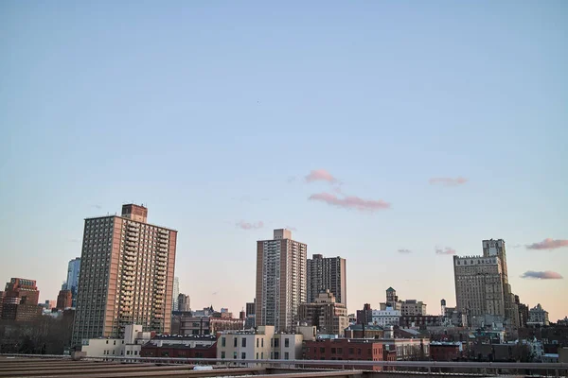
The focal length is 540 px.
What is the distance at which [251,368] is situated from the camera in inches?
1259

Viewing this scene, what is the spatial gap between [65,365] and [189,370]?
1164 centimetres

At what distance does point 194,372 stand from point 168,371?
1.44 meters

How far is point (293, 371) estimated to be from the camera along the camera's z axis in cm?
3150

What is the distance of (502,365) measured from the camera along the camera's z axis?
1164 inches

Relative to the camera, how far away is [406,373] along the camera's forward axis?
28141 millimetres

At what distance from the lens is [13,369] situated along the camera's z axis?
28.1m

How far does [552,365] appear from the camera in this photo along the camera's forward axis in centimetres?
2869

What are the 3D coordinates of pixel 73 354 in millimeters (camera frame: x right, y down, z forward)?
(-17096, 13485, 43562)

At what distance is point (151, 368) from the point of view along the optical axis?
30.9m

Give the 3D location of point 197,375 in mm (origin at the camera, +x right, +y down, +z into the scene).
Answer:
(-4398, 9492, 27250)

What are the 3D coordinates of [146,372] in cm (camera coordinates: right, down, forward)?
(-654, 875, 2550)

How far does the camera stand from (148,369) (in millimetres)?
30281

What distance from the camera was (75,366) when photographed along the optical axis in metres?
33.4
